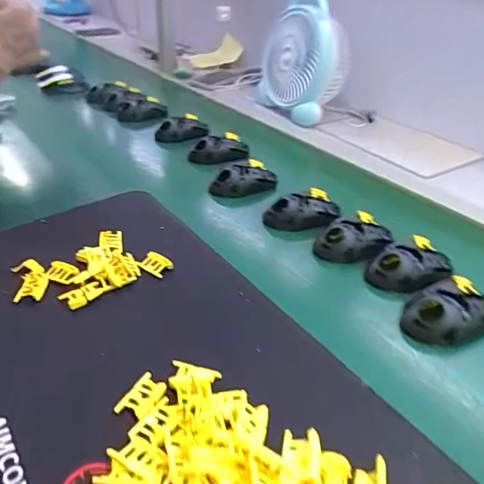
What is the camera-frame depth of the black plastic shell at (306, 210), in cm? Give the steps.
Edges: (262, 217), (340, 209)
Actual size parallel to the image plane ~ 11.5 cm
Size in pixels = sqrt((340 - 262)**2 + (217 - 209)**2) = 78 px
Focal length ~ 440 px
Depth = focal length * actual size / size in pixels = 440 * 11.5 / 78 = 64.9 cm
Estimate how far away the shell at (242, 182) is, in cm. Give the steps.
Edges: (208, 191), (275, 174)
Actual size parallel to the image plane ~ 11.5 cm
Size in pixels = sqrt((275 - 208)**2 + (191 - 174)**2) = 69 px
Depth = focal length * actual size / size in pixels = 440 * 11.5 / 69 = 73.3 cm
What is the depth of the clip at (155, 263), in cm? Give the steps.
Edges: (146, 254), (173, 269)
Actual size parallel to the image plane ~ 3.6 cm
Size in pixels = sqrt((173 - 146)**2 + (269 - 254)**2) = 31 px
Depth = focal length * actual size / size in pixels = 440 * 3.6 / 31 = 51.1 cm
